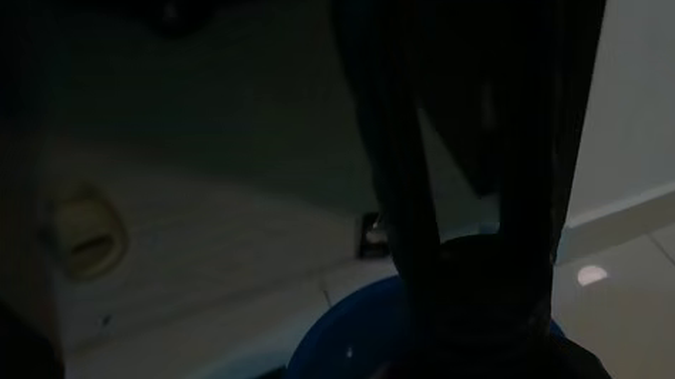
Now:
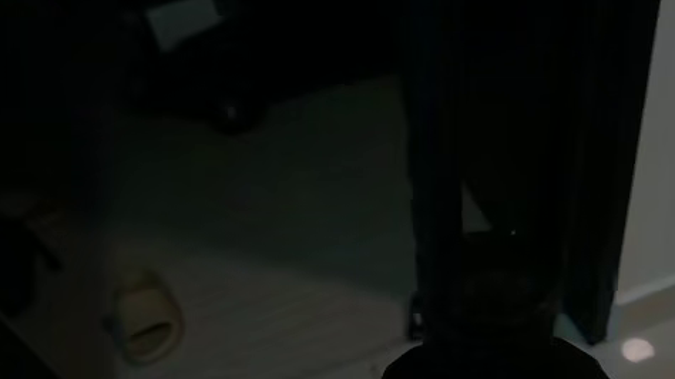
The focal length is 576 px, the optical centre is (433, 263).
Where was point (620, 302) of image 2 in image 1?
[571, 225]
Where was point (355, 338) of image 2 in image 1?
[306, 256]
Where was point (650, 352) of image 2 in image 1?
[602, 276]
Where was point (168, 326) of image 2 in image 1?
[110, 241]
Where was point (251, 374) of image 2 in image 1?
[198, 290]
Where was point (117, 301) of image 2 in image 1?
[53, 213]
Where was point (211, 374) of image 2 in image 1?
[157, 290]
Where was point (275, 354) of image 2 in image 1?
[223, 270]
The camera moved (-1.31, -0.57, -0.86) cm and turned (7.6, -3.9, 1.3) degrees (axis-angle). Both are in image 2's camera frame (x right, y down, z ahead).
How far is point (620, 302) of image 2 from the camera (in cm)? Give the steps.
In image 1: (571, 225)
Lens distortion: small
Corrected for the turn = (571, 225) rotated by (-7.6, 3.9, -1.3) degrees = (613, 298)
Shift in x = 613 - 620 = -7 px, too small to triangulate
Estimated depth ≈ 85.3 cm
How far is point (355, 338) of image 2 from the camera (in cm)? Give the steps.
In image 1: (306, 256)
Lens distortion: small
Corrected for the turn = (306, 256) rotated by (-7.6, 3.9, -1.3) degrees = (347, 335)
Shift in x = 347 - 355 = -8 px, too small to triangulate
Estimated depth ≈ 95.8 cm
